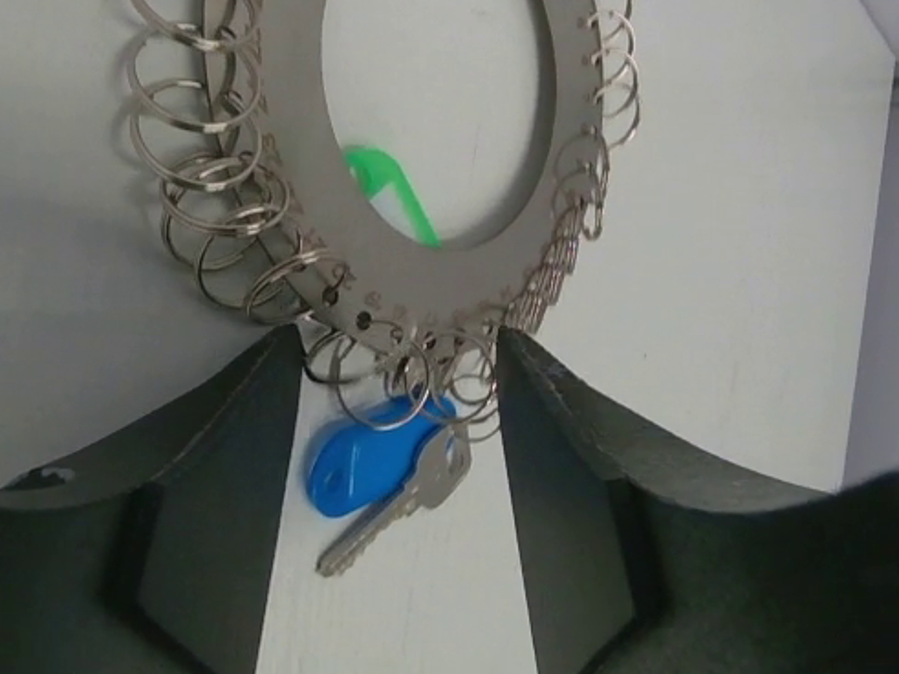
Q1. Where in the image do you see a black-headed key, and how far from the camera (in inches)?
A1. I can't see the black-headed key here.

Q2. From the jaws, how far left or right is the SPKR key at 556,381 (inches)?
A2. I don't see any SPKR key in this image.

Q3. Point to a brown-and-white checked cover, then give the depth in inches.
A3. This image doesn't seem to have a brown-and-white checked cover in it.

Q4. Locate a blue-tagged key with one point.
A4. 361,466

